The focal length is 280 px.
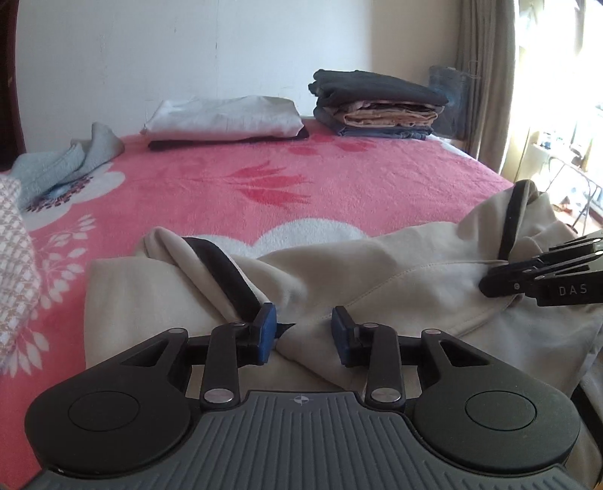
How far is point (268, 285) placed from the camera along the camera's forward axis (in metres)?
0.158

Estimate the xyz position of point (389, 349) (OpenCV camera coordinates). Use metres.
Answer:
(0.028, 0.032, 0.084)

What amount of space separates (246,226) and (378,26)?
1495 mm

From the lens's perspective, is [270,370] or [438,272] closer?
[270,370]

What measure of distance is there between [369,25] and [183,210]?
4.804 feet

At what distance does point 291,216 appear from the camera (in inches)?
10.73

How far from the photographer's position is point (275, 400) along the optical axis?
60 millimetres

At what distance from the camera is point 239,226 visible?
252mm

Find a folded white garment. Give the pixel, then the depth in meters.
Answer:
(226, 119), 0.431 meters

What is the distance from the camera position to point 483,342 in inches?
5.78

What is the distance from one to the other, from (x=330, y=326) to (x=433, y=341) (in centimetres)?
6.1

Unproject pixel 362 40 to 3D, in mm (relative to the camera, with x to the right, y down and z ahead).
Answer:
(307, -1077, 1146)

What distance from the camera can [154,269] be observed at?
0.492 feet

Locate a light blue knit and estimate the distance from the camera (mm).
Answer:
[72, 162], 328 mm

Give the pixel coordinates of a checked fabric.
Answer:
(15, 256)

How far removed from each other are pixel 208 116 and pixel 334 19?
3.774 ft

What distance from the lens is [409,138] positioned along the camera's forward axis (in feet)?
1.791

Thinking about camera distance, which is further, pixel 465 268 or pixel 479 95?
pixel 479 95

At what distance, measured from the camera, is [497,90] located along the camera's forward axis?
1.048m

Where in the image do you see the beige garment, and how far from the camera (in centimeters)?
[377, 271], 17.4 centimeters

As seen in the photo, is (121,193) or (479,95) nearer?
(121,193)
